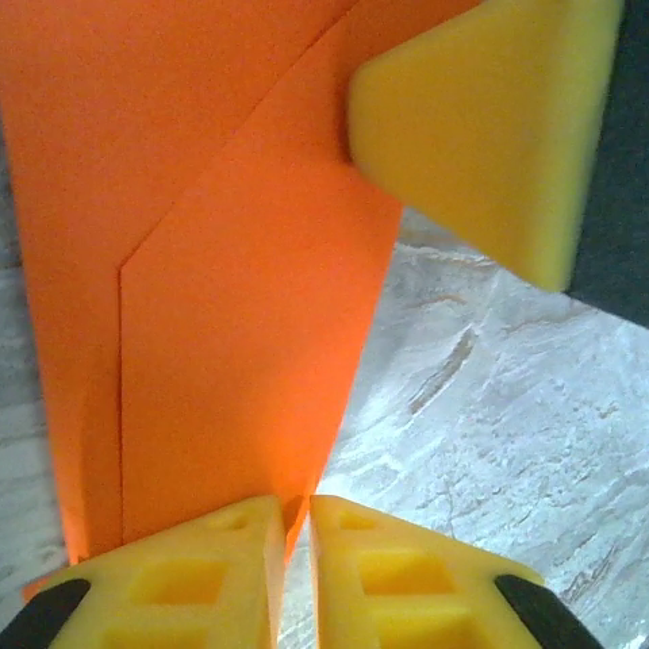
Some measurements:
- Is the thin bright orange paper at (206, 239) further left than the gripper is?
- Yes.
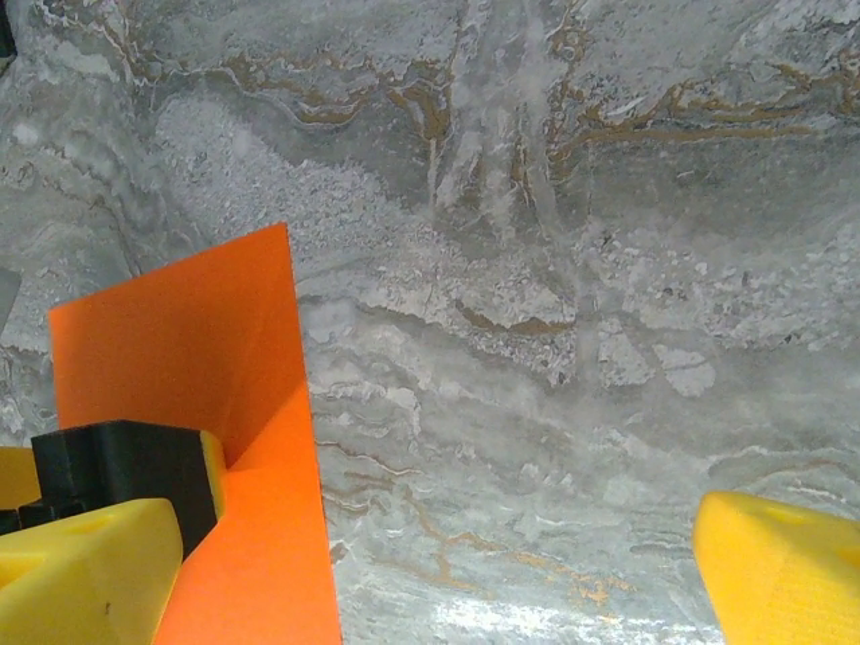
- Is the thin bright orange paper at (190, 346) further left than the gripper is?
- Yes.
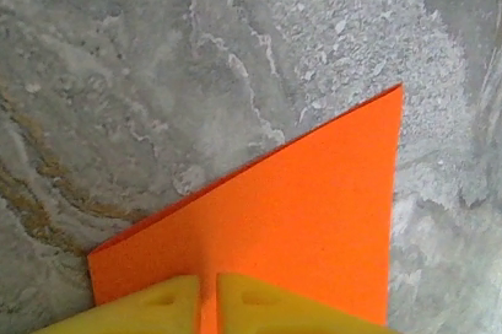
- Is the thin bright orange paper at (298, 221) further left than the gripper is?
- No.
